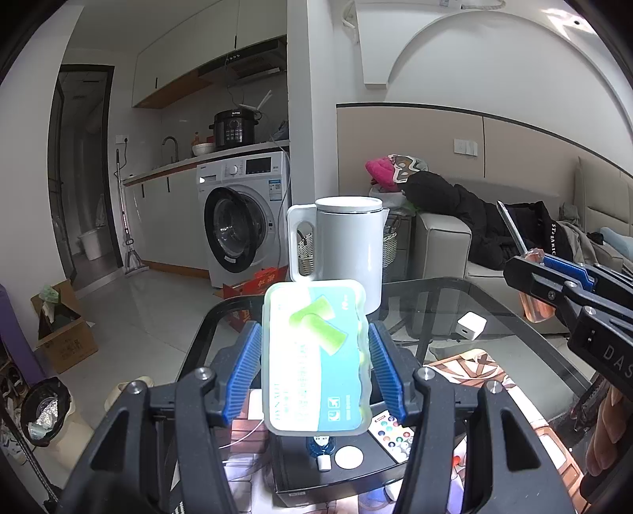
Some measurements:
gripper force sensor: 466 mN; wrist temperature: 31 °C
How far back from the lens is the white kettle near column 340, row 249? Report lengths in millimeters. Number only.
436
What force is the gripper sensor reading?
466 mN
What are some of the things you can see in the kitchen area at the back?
Washing machine, cabinets, black cooker, tap, range hood
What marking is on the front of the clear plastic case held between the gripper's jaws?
It has a picture of green, rounded pieces on its label.
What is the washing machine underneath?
The washing machine is under the kitchen counter.
What depth would a depth sensor at the camera report for the flat green-and-white plastic case near column 317, row 356? Report lengths in millimeters. Number only.
105
